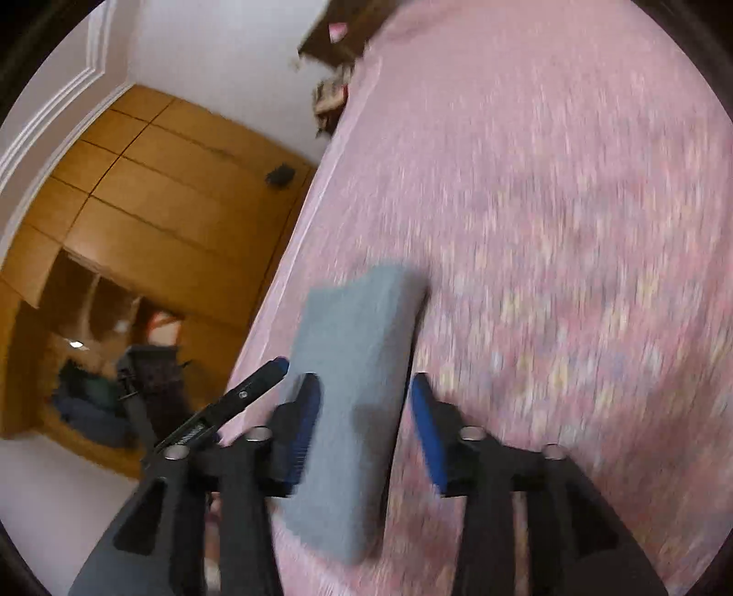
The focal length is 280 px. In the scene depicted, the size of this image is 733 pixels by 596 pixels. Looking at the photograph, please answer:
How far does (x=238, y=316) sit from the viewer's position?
5.497 ft

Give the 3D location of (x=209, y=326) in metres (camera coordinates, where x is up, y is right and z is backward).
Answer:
(-0.120, -0.964, -1.574)

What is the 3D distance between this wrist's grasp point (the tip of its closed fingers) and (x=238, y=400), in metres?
0.10

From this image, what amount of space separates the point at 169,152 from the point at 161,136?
0.20 metres

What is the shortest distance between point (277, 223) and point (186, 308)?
0.88 metres

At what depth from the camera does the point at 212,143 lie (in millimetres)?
1654

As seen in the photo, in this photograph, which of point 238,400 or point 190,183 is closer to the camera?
point 238,400

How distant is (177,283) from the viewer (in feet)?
4.70

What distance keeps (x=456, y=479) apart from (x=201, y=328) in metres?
1.81

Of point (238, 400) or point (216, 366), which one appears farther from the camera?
point (216, 366)

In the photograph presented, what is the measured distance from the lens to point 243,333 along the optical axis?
169.2 cm

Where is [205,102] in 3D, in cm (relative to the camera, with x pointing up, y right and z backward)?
(178.9, -139.1, -169.0)

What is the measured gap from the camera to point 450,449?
73 millimetres

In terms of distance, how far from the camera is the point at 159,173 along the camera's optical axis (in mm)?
1363

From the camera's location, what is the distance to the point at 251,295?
1.74 metres

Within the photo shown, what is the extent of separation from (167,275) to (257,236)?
0.67m

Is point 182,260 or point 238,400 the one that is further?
point 182,260

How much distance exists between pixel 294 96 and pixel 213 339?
6.294 ft

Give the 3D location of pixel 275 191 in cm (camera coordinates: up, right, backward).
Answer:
(87.0, -67.5, -193.5)

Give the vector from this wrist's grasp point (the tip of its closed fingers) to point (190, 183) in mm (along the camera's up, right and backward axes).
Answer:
(866, -1173, -1380)

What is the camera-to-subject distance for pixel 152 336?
4.755 feet

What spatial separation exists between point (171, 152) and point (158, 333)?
4.131 feet

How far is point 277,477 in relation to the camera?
64 millimetres

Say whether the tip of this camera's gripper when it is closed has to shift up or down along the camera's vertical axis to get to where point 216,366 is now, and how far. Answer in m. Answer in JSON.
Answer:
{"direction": "down", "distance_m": 0.333}
